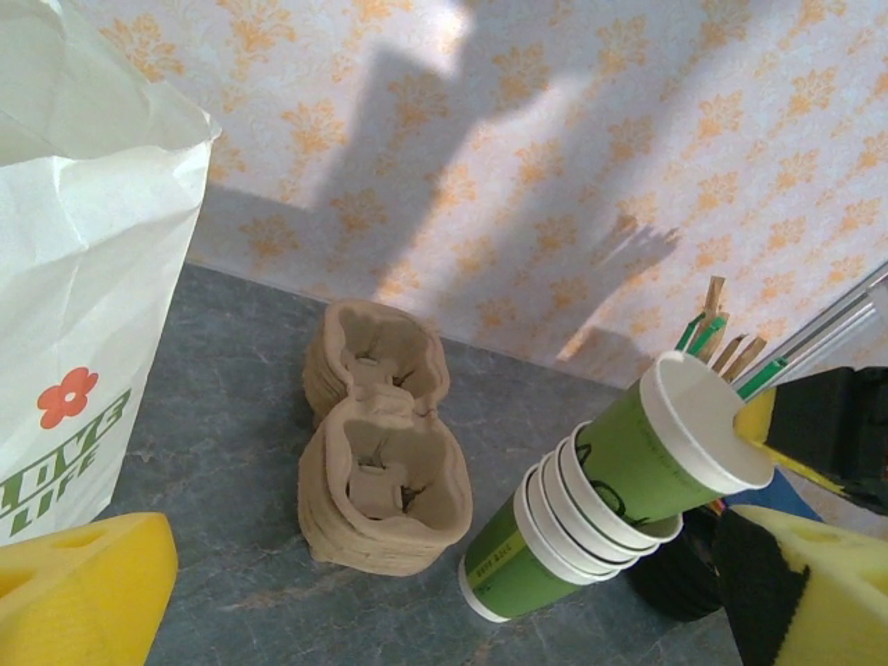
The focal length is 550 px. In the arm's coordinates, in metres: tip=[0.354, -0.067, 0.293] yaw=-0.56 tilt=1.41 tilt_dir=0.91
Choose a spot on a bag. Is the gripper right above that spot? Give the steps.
Bag: pixel (93, 305)
Spot straight below the gripper: below the picture
Offset right in the picture: about -0.094 m
Offset up in the picture: about 0.097 m
Picture right, in the arm's axes = (cos(yaw), sin(yaw)) = (cos(-0.56), sin(-0.56)) = (0.847, -0.531)
Picture up, in the arm's axes = (-sin(yaw), cos(yaw)) = (0.531, 0.847)
Move = offset right * picture right + offset up * picture up = -0.094 * (0.847, -0.531) + 0.097 * (0.531, 0.847) = (-0.028, 0.132) m
Goal = tip + move = (0.354, -0.067) + (-0.028, 0.132) = (0.326, 0.065) m
Distance to move = sqrt((-0.028)^2 + 0.132^2) = 0.135 m
Lined up (within 0.02 m)? 0.135 >= 0.02, so no
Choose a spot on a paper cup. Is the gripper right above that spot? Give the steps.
Paper cup: pixel (643, 537)
Spot straight below the gripper: below the picture
Offset right in the picture: about 0.207 m
Offset up in the picture: about 0.133 m
Picture right, in the arm's axes = (cos(yaw), sin(yaw)) = (cos(-0.56), sin(-0.56)) = (0.847, -0.531)
Picture up, in the arm's axes = (-sin(yaw), cos(yaw)) = (0.531, 0.847)
Move = offset right * picture right + offset up * picture up = 0.207 * (0.847, -0.531) + 0.133 * (0.531, 0.847) = (0.246, 0.003) m
Goal = tip + move = (0.354, -0.067) + (0.246, 0.003) = (0.600, -0.064) m
Distance to move = sqrt(0.246^2 + 0.003^2) = 0.246 m
Lined up (within 0.02 m)? 0.246 >= 0.02, so no
